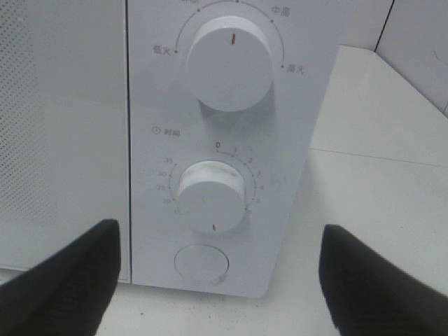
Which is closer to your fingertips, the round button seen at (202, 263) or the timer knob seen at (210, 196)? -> the timer knob
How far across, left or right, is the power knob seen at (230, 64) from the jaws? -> right by 0.3 centimeters
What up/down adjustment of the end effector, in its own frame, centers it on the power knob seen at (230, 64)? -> up by 5.6 centimeters
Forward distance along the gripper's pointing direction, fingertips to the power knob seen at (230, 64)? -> 4.4 centimeters
